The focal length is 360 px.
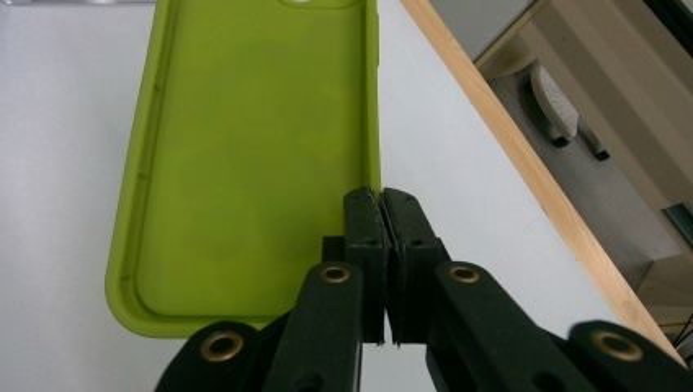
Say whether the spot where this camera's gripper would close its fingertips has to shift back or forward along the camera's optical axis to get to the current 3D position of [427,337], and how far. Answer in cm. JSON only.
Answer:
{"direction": "back", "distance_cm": 3.7}

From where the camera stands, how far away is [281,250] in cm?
10.1

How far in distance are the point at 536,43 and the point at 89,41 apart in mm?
1422

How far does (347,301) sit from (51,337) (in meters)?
0.178

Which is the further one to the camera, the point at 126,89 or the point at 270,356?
the point at 126,89

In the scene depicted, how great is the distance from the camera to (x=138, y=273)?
98 millimetres

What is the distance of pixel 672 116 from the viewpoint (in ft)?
3.446

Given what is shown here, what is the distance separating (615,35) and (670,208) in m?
0.575

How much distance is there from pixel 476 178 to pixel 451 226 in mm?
71

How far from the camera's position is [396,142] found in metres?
0.324

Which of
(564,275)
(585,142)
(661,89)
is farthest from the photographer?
(585,142)

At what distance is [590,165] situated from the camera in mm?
1772

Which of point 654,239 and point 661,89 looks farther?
point 654,239

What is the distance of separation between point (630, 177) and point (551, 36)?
1.802 ft

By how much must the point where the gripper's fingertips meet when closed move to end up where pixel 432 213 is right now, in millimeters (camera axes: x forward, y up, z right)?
(194, -6, 66)

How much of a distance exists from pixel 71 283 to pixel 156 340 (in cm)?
5.0

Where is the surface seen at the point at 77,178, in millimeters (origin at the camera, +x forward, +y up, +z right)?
(197, 10, -149)

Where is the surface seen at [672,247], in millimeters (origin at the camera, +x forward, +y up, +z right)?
(1772, -255, 1648)

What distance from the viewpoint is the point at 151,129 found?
0.102m

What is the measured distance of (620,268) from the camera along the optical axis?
1.498m

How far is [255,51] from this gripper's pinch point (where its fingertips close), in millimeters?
68

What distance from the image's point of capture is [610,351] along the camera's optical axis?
0.051 meters

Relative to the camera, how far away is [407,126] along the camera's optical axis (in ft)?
1.117

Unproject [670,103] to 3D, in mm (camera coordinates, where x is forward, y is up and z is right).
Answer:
(1043, 276, 964)

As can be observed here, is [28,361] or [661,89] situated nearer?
[28,361]

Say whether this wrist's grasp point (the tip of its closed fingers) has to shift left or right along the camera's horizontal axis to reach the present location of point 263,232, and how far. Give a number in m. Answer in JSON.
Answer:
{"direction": "left", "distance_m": 0.032}

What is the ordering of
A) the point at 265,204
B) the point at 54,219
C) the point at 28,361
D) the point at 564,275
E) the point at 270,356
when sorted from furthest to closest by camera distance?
the point at 564,275
the point at 54,219
the point at 28,361
the point at 265,204
the point at 270,356
